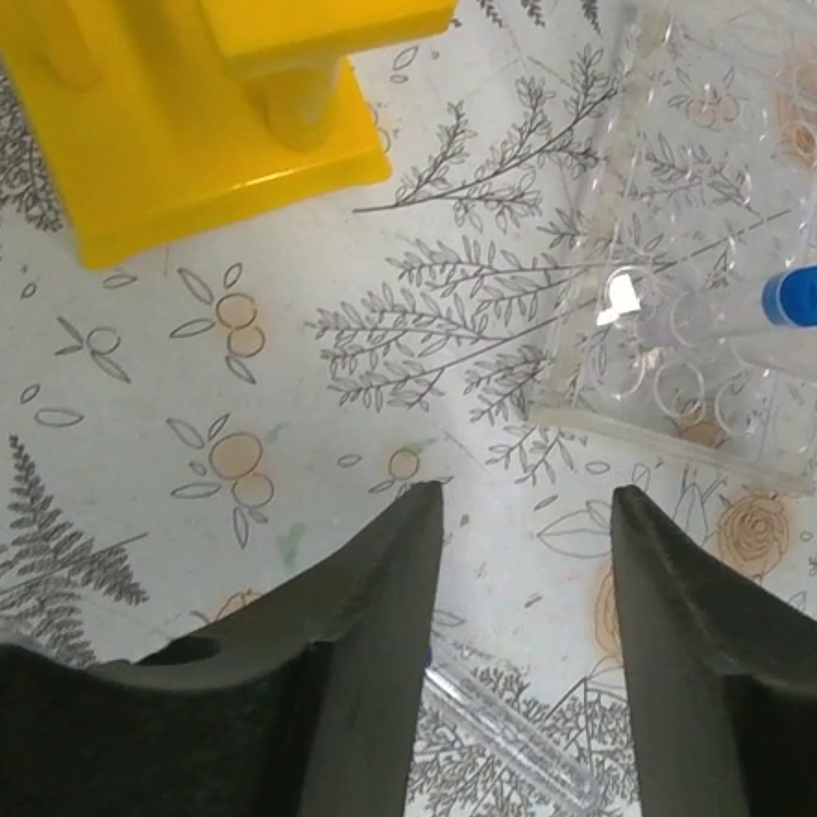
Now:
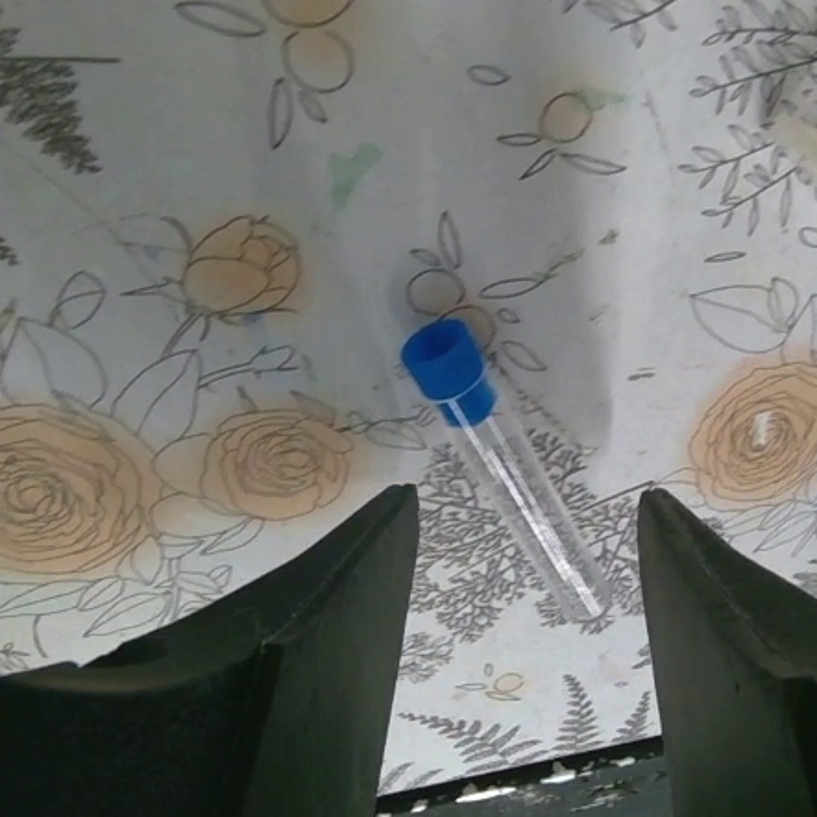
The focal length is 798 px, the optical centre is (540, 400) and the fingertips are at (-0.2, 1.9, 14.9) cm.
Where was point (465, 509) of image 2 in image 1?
[455, 751]
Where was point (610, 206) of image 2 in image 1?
[455, 501]
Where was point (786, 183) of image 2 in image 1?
[559, 444]
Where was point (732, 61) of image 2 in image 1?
[486, 395]
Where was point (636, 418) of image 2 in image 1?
[546, 633]
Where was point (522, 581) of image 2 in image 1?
[527, 800]
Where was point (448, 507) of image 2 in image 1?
[442, 753]
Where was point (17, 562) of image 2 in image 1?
out of view
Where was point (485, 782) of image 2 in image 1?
out of view
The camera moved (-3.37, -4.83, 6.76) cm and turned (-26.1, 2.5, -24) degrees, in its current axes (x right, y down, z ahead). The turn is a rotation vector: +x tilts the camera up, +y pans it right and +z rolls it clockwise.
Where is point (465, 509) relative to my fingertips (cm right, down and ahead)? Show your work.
In image 1: (455, 751)
Lens distortion: small
Corrected for the turn = (455, 751) rotated by (26.1, -2.5, 24) degrees = (374, 312)
Shift in y = 312 - 509 = -197 px
Pixels from centre = 312 - 400 = -88 px
Depth = (focal length × move down - pixels from centre × move ahead) / shift = (798 × (-4.83) - (-88) × 6.76) / (-197) = (-3854.34 - (-594.88)) / (-197) = -3259.46 / (-197) = 16.5 cm
Right of the camera = (x - centre x) × depth / focal length = (465 - 540) × 16.5 / 798 = -1.6 cm
Down from the camera = (y - centre y) × depth / focal length = (509 - 400) × 16.5 / 798 = 2.3 cm
From the fingertips = (right, down, depth) - fingertips = (-1.6, 2.3, 16.5) - (-0.2, 1.9, 14.9) = (-1.4, 0.4, 1.6) cm
Is that point where the fingertips would close? maybe
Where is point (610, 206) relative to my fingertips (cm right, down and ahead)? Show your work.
In image 1: (455, 501)
Lens distortion: small
Corrected for the turn = (455, 501) rotated by (26.1, -2.5, 24) degrees = (458, 82)
Shift in x = 458 - 610 = -152 px
Pixels from centre = 458 - 540 = -82 px
Depth = (focal length × move right - pixels from centre × move ahead) / shift = (798 × (-3.37) - (-82) × 6.76) / (-152) = (-2689.26 - (-554.32)) / (-152) = -2134.94 / (-152) = 14.0 cm
Right of the camera = (x - centre x) × depth / focal length = (610 - 540) × 14.0 / 798 = 1.2 cm
Down from the camera = (y - centre y) × depth / focal length = (206 - 400) × 14.0 / 798 = -3.4 cm
From the fingertips = (right, down, depth) - fingertips = (1.2, -3.4, 14.0) - (-0.2, 1.9, 14.9) = (1.4, -5.3, -0.9) cm
Is that point where the fingertips would close? no
